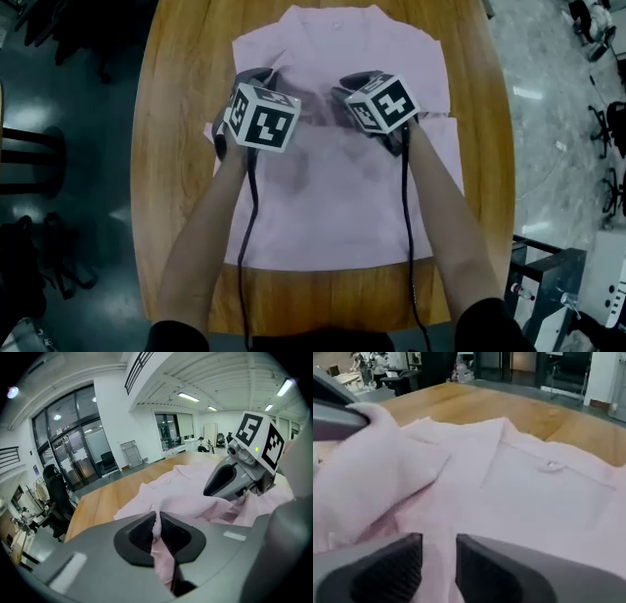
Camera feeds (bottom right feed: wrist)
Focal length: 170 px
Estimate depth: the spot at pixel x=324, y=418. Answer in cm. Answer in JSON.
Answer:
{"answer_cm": 10.0}
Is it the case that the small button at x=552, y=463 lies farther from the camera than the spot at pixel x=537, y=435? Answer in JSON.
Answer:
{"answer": false}
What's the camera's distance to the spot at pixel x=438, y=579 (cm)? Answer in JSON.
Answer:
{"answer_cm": 12.2}
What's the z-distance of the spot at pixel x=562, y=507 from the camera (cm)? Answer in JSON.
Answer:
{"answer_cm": 17.7}
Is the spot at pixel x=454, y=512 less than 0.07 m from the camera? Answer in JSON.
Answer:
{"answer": false}
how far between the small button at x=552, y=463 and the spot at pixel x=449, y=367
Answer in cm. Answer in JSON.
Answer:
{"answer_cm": 136.9}
